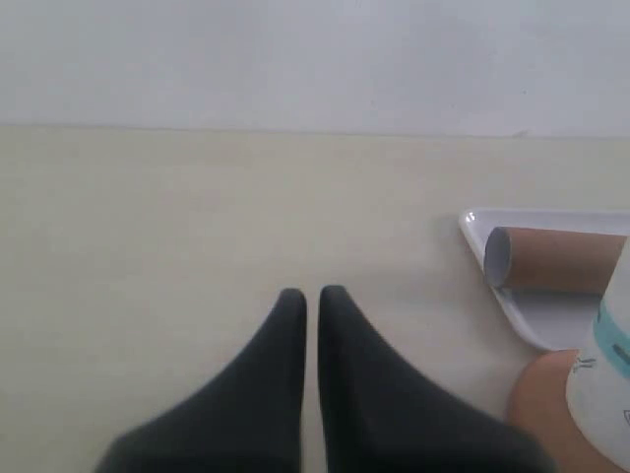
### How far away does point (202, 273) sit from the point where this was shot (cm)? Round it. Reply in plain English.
Roughly 42 cm from the viewpoint.

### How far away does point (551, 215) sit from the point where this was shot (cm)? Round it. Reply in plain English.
Roughly 52 cm from the viewpoint.

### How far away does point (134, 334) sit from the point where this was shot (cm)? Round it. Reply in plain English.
Roughly 36 cm from the viewpoint.

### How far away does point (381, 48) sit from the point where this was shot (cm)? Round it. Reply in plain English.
Roughly 63 cm from the viewpoint.

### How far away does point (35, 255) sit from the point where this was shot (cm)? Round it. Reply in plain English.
Roughly 43 cm from the viewpoint.

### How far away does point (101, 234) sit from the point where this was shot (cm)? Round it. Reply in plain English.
Roughly 46 cm from the viewpoint.

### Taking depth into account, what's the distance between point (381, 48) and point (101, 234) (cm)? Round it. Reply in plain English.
Best guess: 40 cm.

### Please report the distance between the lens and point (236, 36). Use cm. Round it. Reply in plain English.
Estimated at 61 cm.

